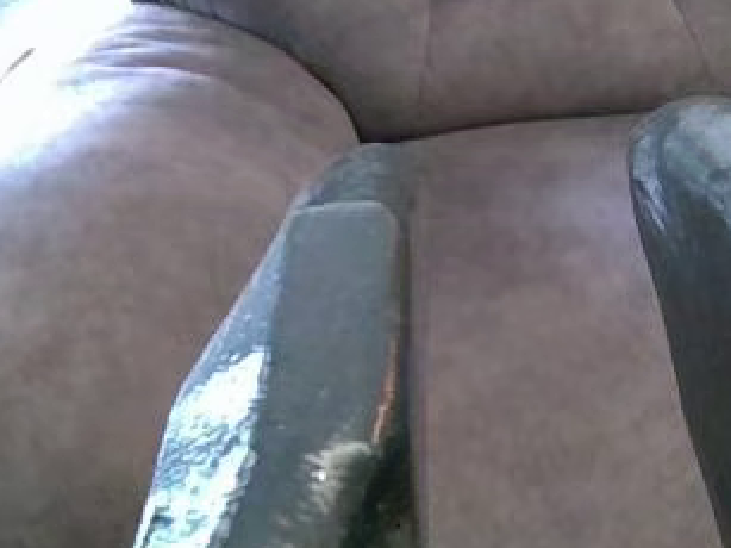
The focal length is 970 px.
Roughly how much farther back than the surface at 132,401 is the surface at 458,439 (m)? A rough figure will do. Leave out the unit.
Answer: 0.09
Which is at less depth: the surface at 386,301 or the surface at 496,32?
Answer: surface at 386,301
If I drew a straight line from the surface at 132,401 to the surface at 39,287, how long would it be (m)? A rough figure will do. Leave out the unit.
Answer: 0.08
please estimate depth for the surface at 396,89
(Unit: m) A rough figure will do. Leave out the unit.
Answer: 0.89
